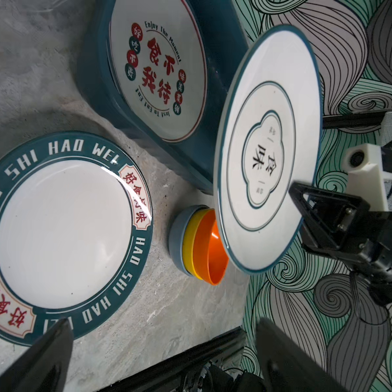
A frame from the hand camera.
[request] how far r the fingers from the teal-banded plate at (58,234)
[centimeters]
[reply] 17.6 centimeters
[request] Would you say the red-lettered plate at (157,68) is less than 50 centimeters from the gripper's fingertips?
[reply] Yep
